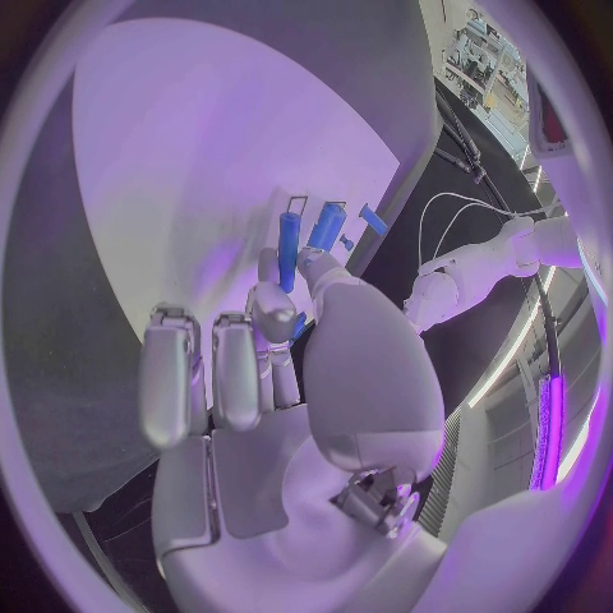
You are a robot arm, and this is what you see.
**Question:** Is the surface at (299, 290) located more distant from the camera compared to the surface at (341, 130)? True or false?
**Answer:** true

**Question:** Is the surface at (236, 203) located more distant from the camera compared to the surface at (302, 193)? True or false?
**Answer:** false

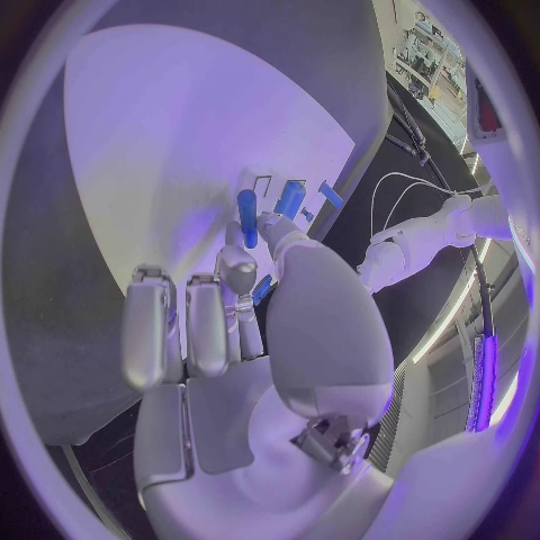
**Question:** Is the surface at (370, 276) located more distant from the camera compared to the surface at (236, 106)? True or false?
**Answer:** true

**Question:** Is the surface at (250, 120) located more distant from the camera compared to the surface at (278, 162)? True or false?
**Answer:** false

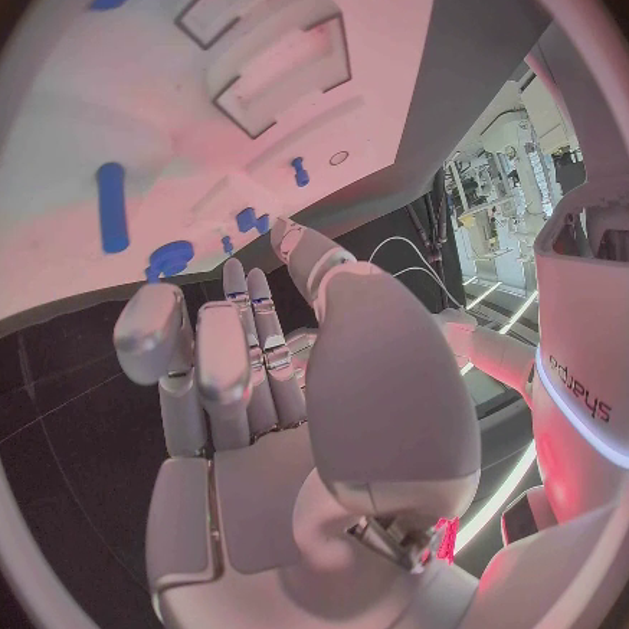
**Question:** Is the surface at (318, 222) located more distant from the camera compared to the surface at (231, 156)? True or false?
**Answer:** true

**Question:** Is the surface at (189, 193) located more distant from the camera compared to the surface at (373, 248)? True or false?
**Answer:** false

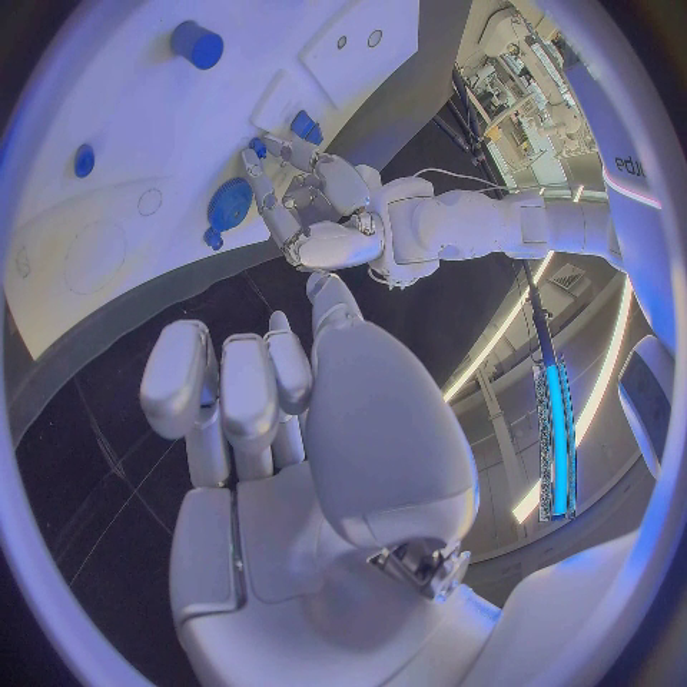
**Question:** Is the surface at (216, 268) located more distant from the camera compared to the surface at (166, 282)? True or false?
**Answer:** true

**Question:** Is the surface at (246, 191) located more distant from the camera compared to the surface at (400, 143)? True or false?
**Answer:** false

